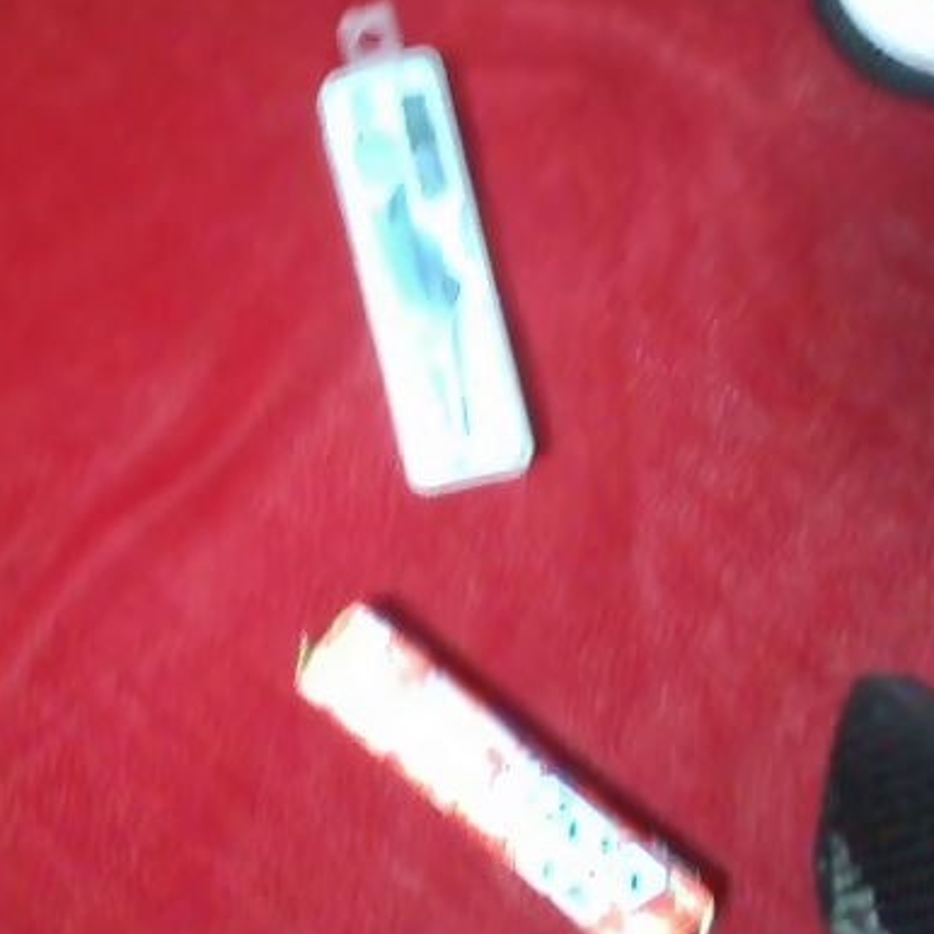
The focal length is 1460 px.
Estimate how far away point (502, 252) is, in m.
0.434
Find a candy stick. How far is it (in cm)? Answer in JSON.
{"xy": [504, 792], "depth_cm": 41.3}
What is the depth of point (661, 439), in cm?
42.5
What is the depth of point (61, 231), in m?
0.457
